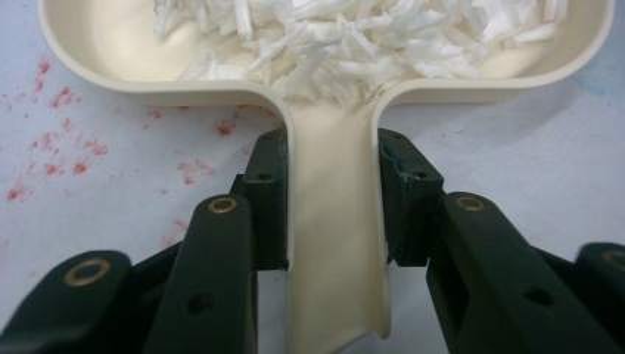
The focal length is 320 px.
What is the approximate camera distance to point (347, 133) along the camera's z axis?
0.10 m

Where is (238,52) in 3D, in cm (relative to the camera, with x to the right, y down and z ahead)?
(-2.4, -4.1, 10.4)

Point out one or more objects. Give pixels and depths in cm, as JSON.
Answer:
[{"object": "cream dustpan", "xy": [335, 244], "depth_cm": 9.3}]

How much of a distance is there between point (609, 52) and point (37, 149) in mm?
208

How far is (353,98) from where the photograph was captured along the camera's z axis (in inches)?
3.92

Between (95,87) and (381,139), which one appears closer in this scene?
(381,139)

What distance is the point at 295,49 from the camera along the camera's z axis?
0.10 metres

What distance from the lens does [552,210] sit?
108mm

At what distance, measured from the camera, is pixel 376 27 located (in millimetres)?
95

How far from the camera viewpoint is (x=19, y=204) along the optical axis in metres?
0.11

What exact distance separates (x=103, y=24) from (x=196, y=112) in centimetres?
4.0

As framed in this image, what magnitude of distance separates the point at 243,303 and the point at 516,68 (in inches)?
4.23

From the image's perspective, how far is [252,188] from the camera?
7.2cm

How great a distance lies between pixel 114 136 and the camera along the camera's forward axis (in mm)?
114

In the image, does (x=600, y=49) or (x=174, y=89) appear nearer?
(x=174, y=89)

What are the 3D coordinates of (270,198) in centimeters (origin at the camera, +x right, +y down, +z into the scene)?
(-1.0, 0.5, 7.3)

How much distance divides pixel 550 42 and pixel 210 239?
11.7 cm

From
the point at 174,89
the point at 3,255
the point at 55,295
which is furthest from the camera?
the point at 3,255
